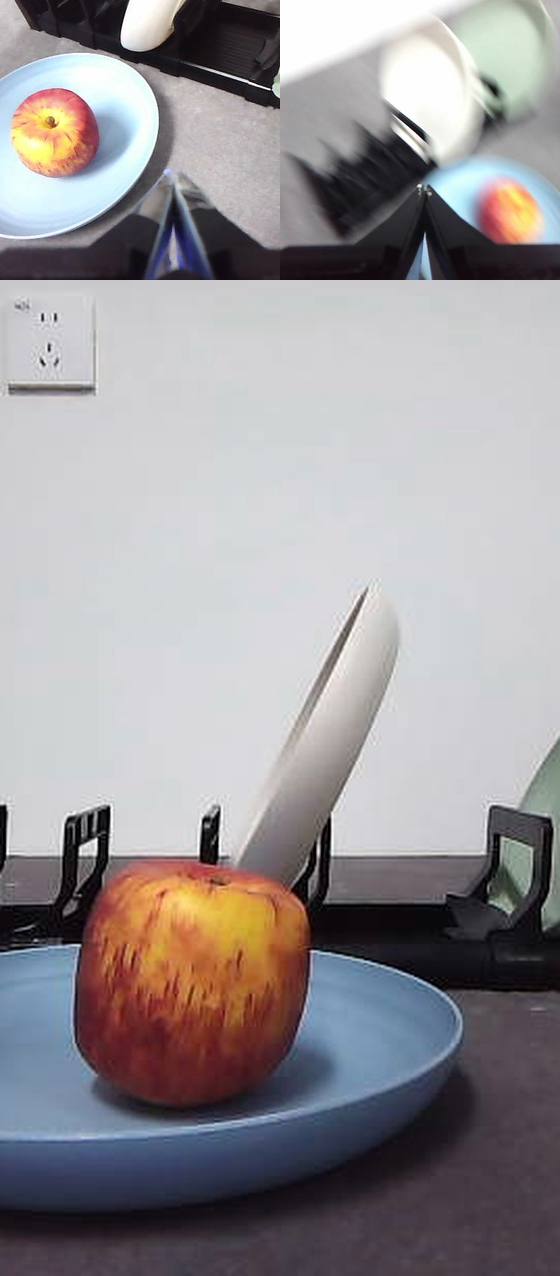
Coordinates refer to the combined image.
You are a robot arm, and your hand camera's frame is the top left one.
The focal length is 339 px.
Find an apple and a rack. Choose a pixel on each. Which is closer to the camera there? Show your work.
Apple: pixel (53, 132), depth ≈ 26.8 cm
Rack: pixel (228, 42), depth ≈ 39.0 cm
Comparison: 26.8 < 39.0
Closer: apple
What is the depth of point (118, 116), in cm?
34.9
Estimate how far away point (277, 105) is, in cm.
33.2
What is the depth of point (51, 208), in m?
0.299
